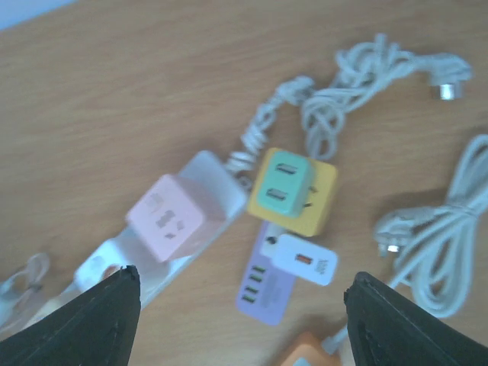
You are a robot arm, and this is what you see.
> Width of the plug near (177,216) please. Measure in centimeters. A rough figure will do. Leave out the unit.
8
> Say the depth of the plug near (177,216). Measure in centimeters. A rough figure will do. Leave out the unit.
27
